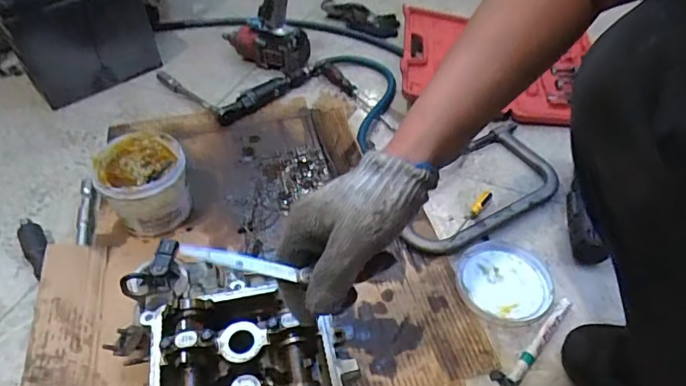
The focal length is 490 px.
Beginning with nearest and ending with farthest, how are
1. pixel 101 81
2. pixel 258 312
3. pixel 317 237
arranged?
pixel 317 237 → pixel 258 312 → pixel 101 81

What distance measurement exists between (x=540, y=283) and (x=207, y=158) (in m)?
0.554

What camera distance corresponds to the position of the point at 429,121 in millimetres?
371

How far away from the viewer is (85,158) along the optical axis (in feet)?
2.696

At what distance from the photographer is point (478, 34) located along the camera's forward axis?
39.1 centimetres

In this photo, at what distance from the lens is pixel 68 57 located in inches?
35.45

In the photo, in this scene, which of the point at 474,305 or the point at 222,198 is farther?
the point at 222,198

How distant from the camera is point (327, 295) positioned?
1.162ft

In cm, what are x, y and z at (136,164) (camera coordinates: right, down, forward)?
(-29.5, -4.0, 69.9)

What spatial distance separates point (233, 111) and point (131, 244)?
31.0cm

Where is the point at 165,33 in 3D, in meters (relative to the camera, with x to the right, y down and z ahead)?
(-0.388, -0.347, 1.067)

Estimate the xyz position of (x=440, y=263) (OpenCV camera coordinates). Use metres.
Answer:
(0.136, 0.097, 0.680)

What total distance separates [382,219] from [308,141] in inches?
20.48

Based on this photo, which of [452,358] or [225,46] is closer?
[452,358]

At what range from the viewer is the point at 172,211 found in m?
0.696

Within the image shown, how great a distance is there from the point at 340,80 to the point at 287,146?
0.742 feet

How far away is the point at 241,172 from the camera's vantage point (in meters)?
0.802

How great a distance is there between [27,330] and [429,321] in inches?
19.77

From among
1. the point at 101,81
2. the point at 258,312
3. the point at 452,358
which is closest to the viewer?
the point at 258,312

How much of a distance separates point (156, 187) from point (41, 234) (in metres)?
0.199

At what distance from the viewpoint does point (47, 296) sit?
24.16 inches

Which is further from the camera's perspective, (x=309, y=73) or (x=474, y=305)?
(x=309, y=73)

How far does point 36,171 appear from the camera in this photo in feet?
2.626
